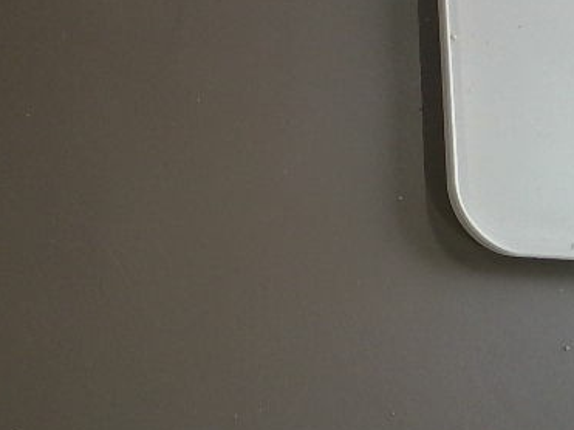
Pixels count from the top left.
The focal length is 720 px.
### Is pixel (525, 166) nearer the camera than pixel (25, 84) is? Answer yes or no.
no

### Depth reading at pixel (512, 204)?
Around 36.0 centimetres.

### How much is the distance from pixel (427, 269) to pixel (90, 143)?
Approximately 16.5 centimetres.

